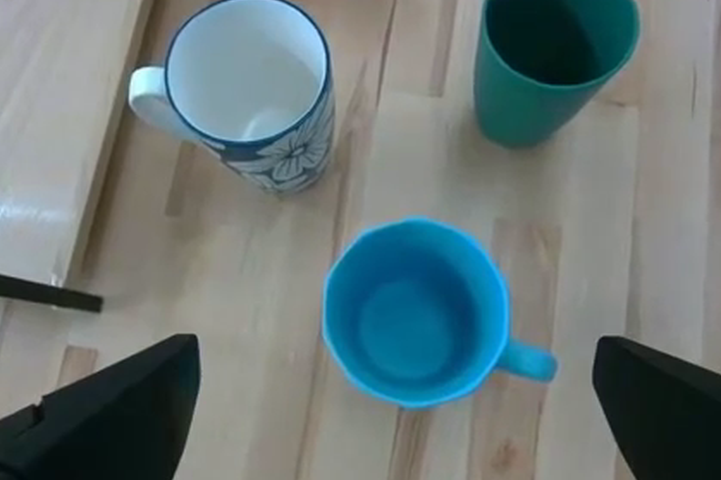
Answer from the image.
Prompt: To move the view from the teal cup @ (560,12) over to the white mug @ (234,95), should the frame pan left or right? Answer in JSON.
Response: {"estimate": "left"}

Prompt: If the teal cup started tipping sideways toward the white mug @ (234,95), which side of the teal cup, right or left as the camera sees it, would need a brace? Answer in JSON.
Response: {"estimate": "left"}

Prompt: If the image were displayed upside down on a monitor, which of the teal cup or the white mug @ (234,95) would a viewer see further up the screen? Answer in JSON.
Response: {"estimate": "the white mug"}

